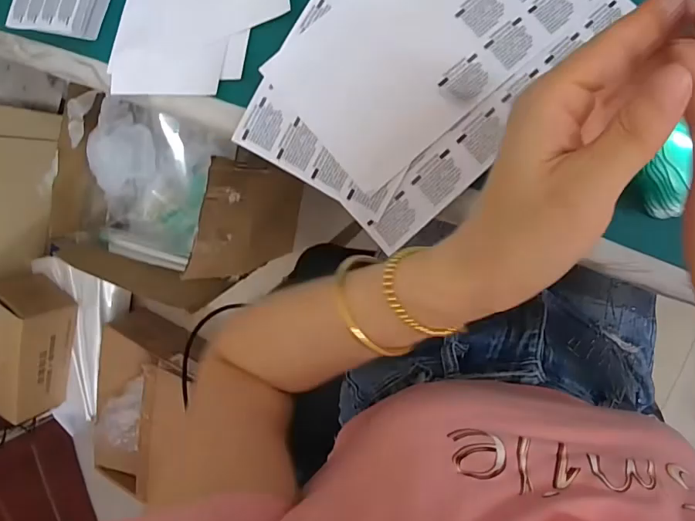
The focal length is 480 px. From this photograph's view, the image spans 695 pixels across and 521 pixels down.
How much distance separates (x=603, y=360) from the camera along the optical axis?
408mm

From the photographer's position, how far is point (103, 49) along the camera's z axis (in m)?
0.39

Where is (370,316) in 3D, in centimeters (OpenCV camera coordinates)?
(1.2, 2.8, 24.3)

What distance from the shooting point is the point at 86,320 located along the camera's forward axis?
1.22 meters

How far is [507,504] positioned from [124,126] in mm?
845

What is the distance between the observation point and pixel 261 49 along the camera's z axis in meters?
0.35

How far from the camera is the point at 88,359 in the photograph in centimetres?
122.7

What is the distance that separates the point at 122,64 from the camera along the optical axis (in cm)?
38.3

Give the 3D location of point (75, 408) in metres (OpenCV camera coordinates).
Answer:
(-0.881, 0.485, 1.294)

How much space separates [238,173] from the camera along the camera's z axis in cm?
74.0

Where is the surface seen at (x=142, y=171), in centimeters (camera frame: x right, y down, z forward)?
(-39.2, -15.6, 83.4)

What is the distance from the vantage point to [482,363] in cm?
37.2

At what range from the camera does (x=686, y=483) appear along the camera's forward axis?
174 millimetres
